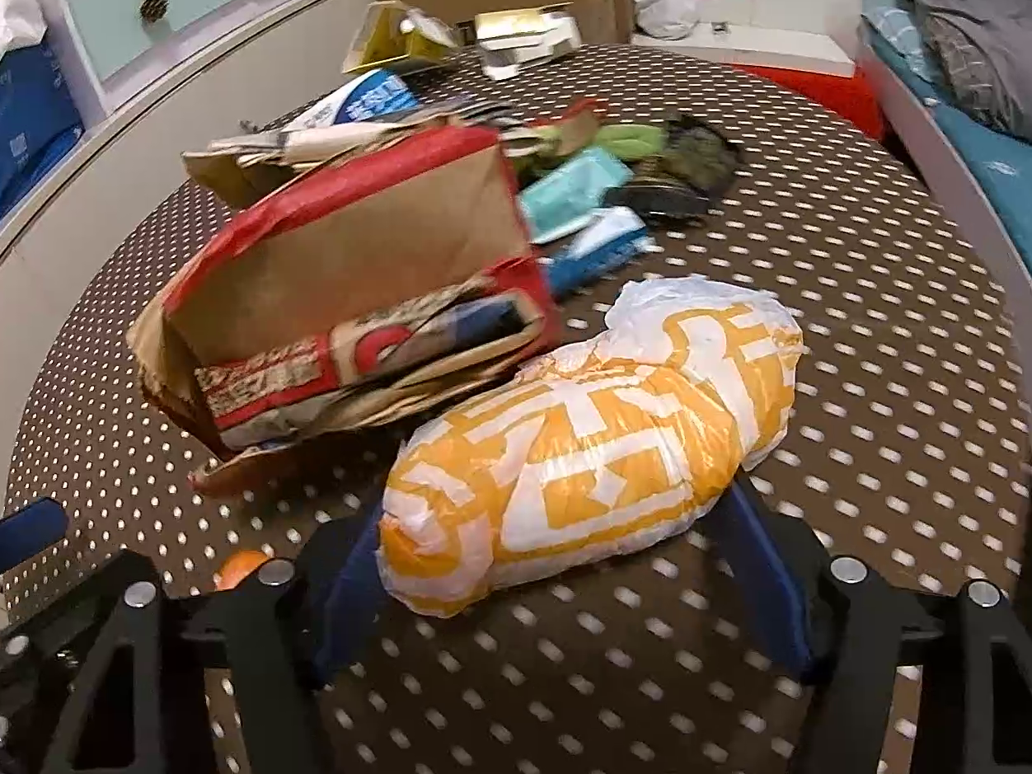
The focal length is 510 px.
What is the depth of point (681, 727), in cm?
9.1
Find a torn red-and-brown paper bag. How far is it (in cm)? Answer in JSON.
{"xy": [346, 293], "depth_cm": 10.8}
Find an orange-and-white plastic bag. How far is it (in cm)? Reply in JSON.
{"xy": [602, 457], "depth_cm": 10.4}
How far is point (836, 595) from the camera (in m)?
0.068
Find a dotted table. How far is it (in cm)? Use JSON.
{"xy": [849, 293], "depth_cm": 16.9}
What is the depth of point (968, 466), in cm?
11.8
